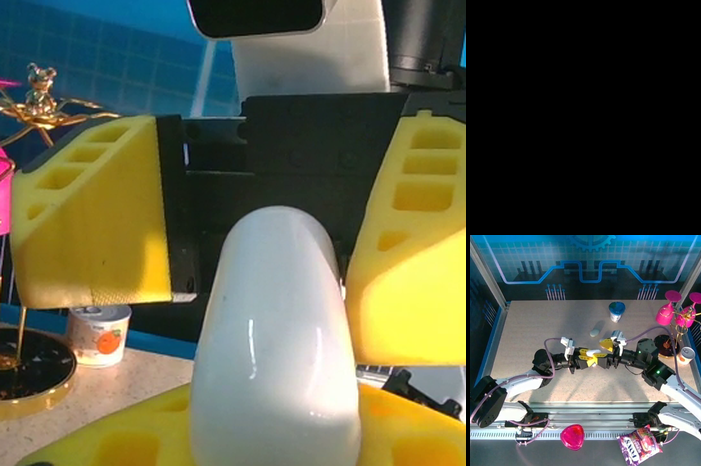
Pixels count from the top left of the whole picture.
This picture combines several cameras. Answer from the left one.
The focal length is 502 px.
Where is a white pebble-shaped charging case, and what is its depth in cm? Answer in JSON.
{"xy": [274, 360], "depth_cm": 6.2}
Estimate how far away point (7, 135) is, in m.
0.664
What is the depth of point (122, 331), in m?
0.617
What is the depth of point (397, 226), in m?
0.087
